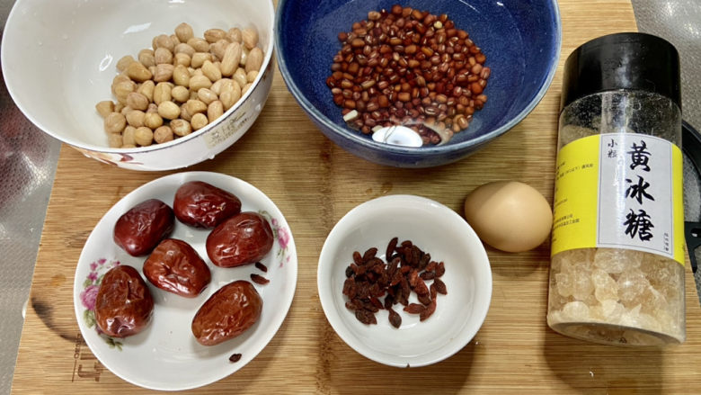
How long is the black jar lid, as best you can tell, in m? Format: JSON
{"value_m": 0.068}
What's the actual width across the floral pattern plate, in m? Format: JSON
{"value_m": 0.140}
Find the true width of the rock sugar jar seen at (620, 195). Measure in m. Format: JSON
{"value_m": 0.073}
